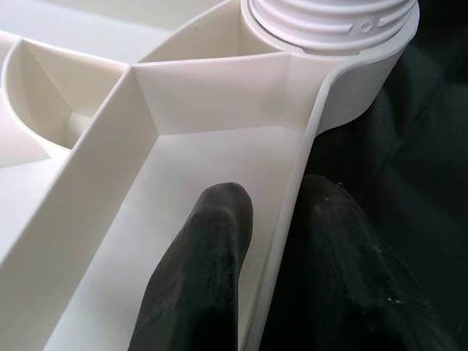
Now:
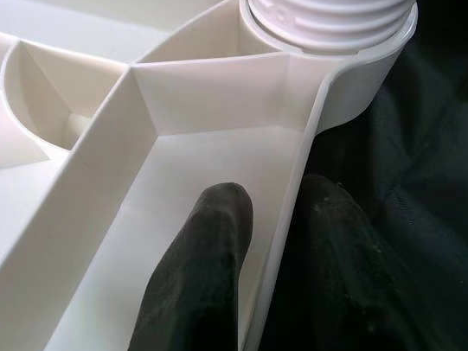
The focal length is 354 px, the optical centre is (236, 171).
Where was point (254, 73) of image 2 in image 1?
[257, 74]
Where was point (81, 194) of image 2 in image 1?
[86, 195]
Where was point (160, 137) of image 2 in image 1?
[161, 136]
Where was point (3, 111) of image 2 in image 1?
[8, 112]
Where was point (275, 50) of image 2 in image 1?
[276, 50]
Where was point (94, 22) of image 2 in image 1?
[97, 23]
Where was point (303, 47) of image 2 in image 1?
[304, 48]
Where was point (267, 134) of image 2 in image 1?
[269, 135]
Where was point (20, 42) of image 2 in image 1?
[22, 41]
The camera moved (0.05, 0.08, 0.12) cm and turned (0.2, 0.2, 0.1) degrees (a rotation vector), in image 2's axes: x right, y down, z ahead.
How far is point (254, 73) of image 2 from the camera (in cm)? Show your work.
Match in image 1: (257, 74)
Lens distortion: small
With the camera's turn undone = (257, 74) rotated by (-0.2, -0.2, -0.1) degrees = (256, 75)
Parallax in x = 256 - 254 = 2 px, too small to triangulate
Estimated depth ≈ 12.1 cm
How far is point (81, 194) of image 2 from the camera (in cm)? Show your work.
Match in image 1: (86, 195)
Lens distortion: small
With the camera's turn undone = (86, 195) rotated by (-0.2, -0.2, -0.1) degrees = (85, 197)
Parallax in x = 85 - 81 = 4 px, too small to triangulate
Estimated depth ≈ 10.9 cm
